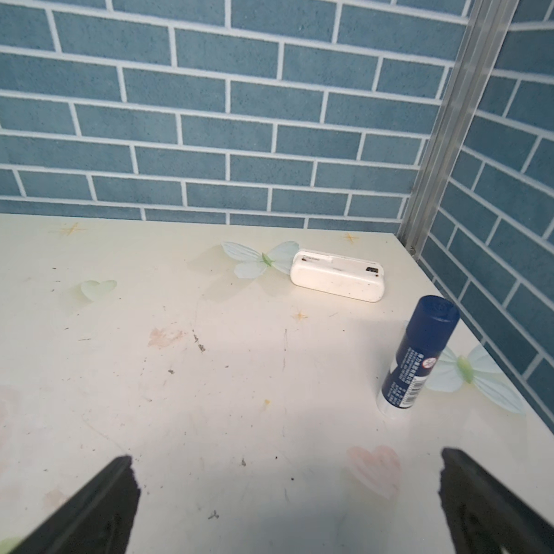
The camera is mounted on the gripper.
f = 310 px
Taken left-right from the claw, the upright blue glue stick is located four inches to the right.
To bring the tool in line with the white case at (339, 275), nudge it right.
Projected onto the approach axis, the distance from the fingertips to the upright blue glue stick comes to four inches.
In the pointing direction, the distance still to close between the jaws and the white case is ten inches.
